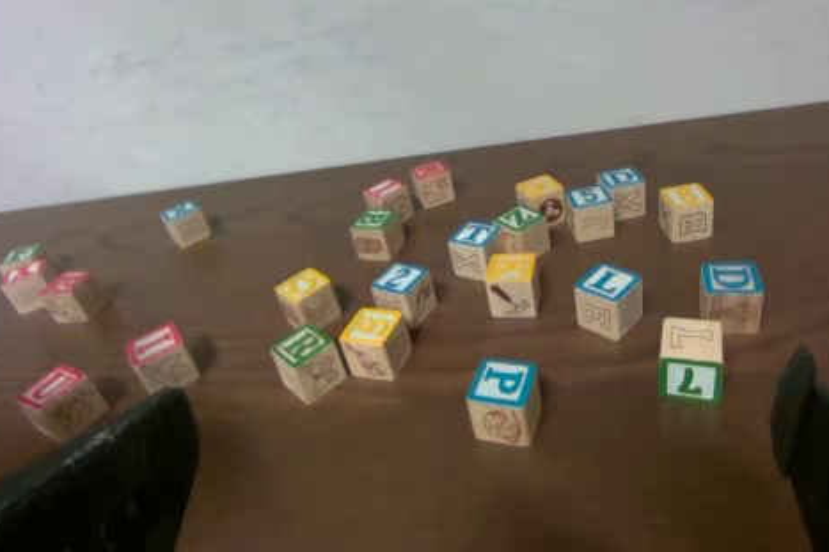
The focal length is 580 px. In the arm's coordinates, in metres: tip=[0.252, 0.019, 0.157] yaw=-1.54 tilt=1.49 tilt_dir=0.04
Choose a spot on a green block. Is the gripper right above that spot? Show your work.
Green block: at (689, 377)
Spot straight below the gripper: below the picture
Offset right in the picture ≈ 0.080 m
Offset up in the picture ≈ 0.152 m
Picture right, in the arm's axes = (cos(yaw), sin(yaw)) = (cos(-1.54), sin(-1.54)) = (0.031, -1.000)
Picture up, in the arm's axes = (-sin(yaw), cos(yaw)) = (1.000, 0.031)
Move = offset right × picture right + offset up × picture up = 0.080 × (0.031, -1.000) + 0.152 × (1.000, 0.031) = (0.154, -0.075) m
Target = tip + move = (0.252, 0.019) + (0.154, -0.075) = (0.406, -0.056) m
Distance to move = √(0.154² + (-0.075)²) = 0.171 m
Lined up (within 0.02 m)? 0.171 ≥ 0.02, so no
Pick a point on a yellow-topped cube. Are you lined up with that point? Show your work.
Yellow-topped cube: at (512, 274)
Spot straight below the gripper: below the picture
Offset right in the picture ≈ -0.005 m
Offset up in the picture ≈ 0.240 m
Picture right, in the arm's axes = (cos(yaw), sin(yaw)) = (cos(-1.54), sin(-1.54)) = (0.031, -1.000)
Picture up, in the arm's axes = (-sin(yaw), cos(yaw)) = (1.000, 0.031)
Move = offset right × picture right + offset up × picture up = -0.005 × (0.031, -1.000) + 0.240 × (1.000, 0.031) = (0.240, 0.012) m
Target = tip + move = (0.252, 0.019) + (0.240, 0.012) = (0.492, 0.031) m
Distance to move = √(0.240² + 0.012²) = 0.240 m
Lined up (within 0.02 m)? 0.240 ≥ 0.02, so no
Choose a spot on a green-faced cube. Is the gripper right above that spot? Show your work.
Green-faced cube: at (306, 355)
Spot straight below the gripper: below the picture
Offset right in the picture ≈ -0.125 m
Offset up in the picture ≈ 0.187 m
Picture right, in the arm's axes = (cos(yaw), sin(yaw)) = (cos(-1.54), sin(-1.54)) = (0.031, -1.000)
Picture up, in the arm's axes = (-sin(yaw), cos(yaw)) = (1.000, 0.031)
Move = offset right × picture right + offset up × picture up = -0.125 × (0.031, -1.000) + 0.187 × (1.000, 0.031) = (0.183, 0.131) m
Target = tip + move = (0.252, 0.019) + (0.183, 0.131) = (0.435, 0.150) m
Distance to move = √(0.183² + 0.131²) = 0.225 m
Lined up (within 0.02 m)? 0.225 ≥ 0.02, so no
